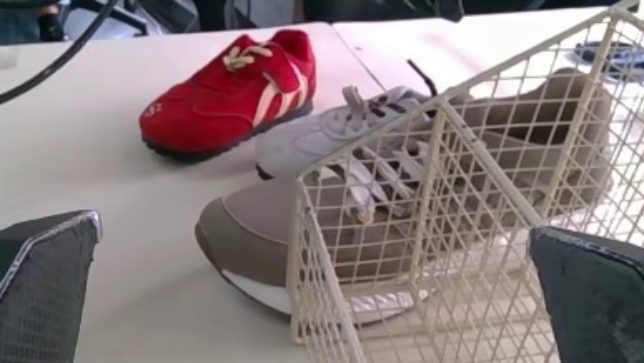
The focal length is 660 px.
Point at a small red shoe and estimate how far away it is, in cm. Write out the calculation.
Position in the image: (257, 87)
Endpoints: (213, 61), (247, 137)
Apparent span = √((247 - 213)² + (137 - 61)²) = 83 px
True span ≈ 6.8 cm
Depth = focal length × true span / apparent span = 660 × 6.8 / 83 = 54.1 cm
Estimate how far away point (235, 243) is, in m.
0.343
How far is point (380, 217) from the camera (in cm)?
35.2
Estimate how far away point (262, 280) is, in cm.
34.4
